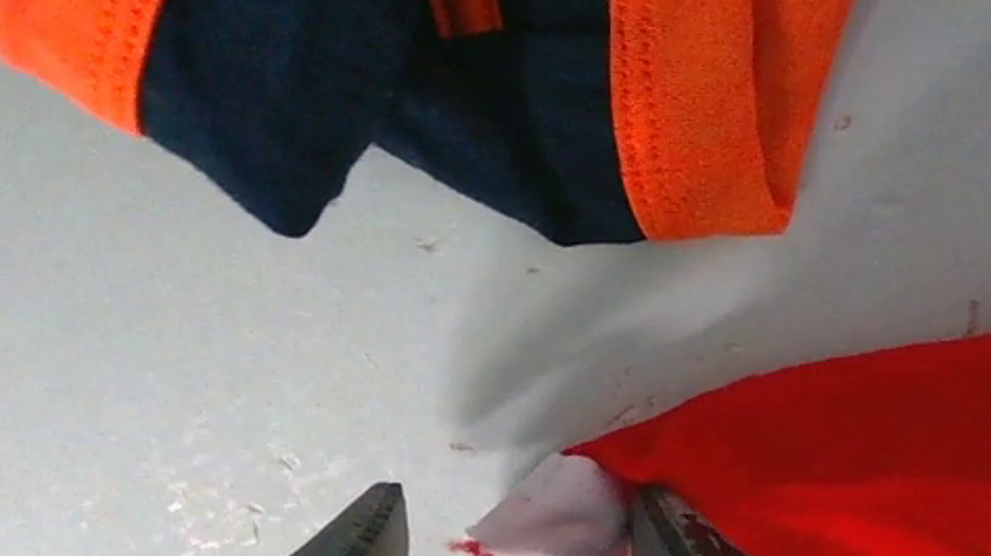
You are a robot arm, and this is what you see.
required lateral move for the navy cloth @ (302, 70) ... Left.
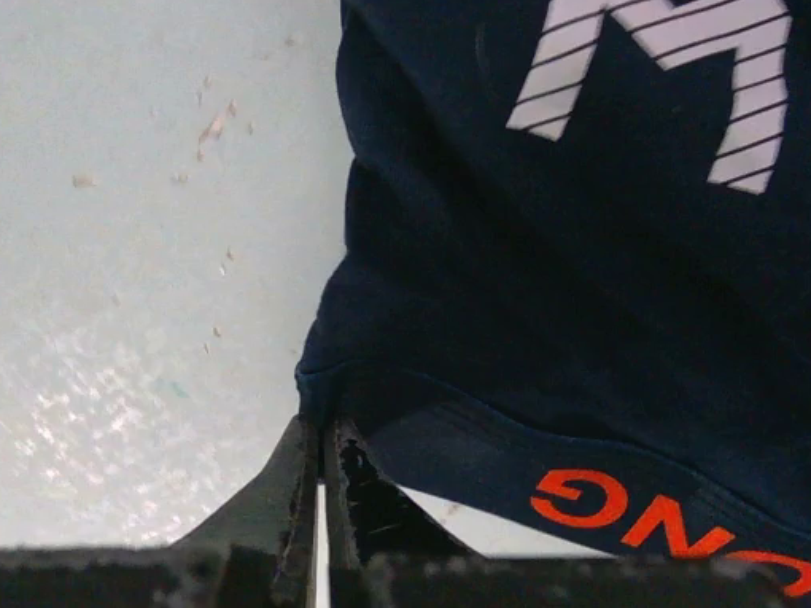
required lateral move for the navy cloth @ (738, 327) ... Right.
